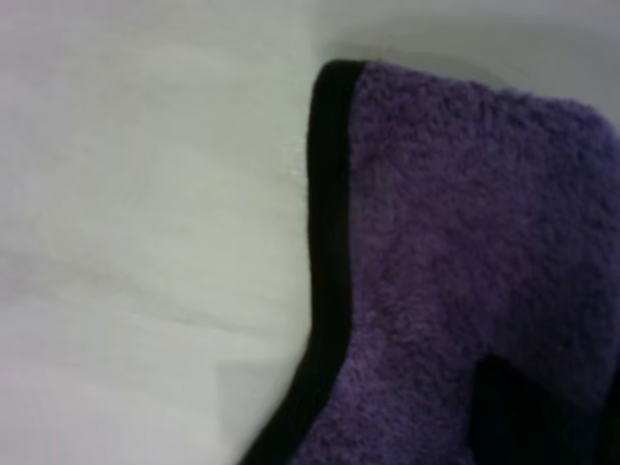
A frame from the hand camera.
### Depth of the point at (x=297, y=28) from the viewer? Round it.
11 centimetres

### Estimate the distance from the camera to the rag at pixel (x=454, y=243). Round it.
12 centimetres

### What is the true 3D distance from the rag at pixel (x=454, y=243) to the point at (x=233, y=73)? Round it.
6 centimetres

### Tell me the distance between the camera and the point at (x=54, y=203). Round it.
13 centimetres

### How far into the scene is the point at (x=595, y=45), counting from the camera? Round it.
11 centimetres

